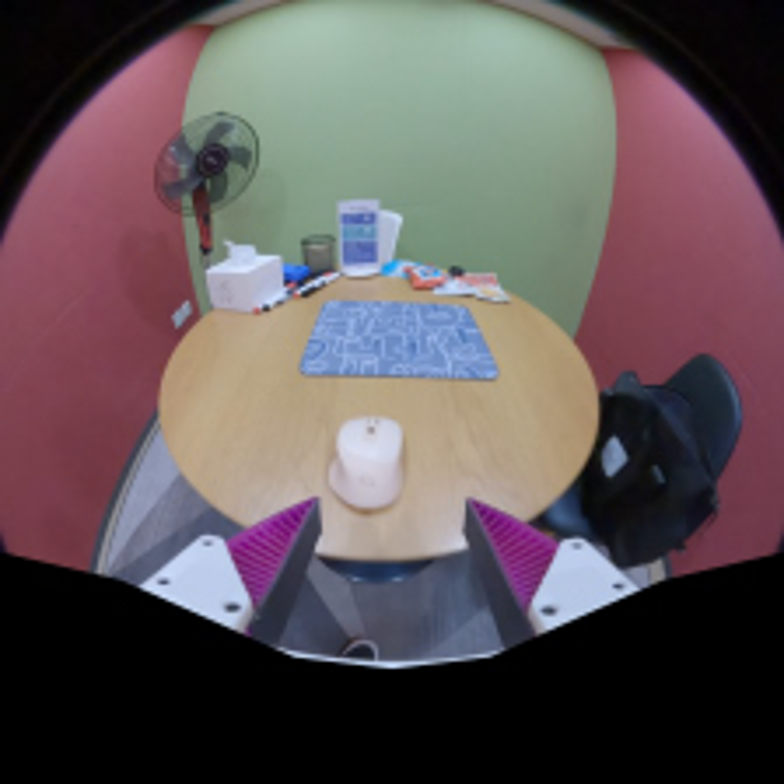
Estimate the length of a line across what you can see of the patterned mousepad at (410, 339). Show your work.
True size ≈ 29.7 cm
Edge pixels: (309, 339), (481, 339)
Apparent size = 481 − 309 = 172 px
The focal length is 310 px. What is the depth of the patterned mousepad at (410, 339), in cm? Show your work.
Depth = focal length × true size / apparent size = 310 × 29.7 / 172 = 53.5 cm
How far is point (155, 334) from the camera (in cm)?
120.1
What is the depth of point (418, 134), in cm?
103.3
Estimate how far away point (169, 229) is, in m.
1.11
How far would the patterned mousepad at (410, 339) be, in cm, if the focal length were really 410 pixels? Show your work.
Depth = focal length × true size / apparent size = 410 × 29.7 / 172 = 70.8 cm
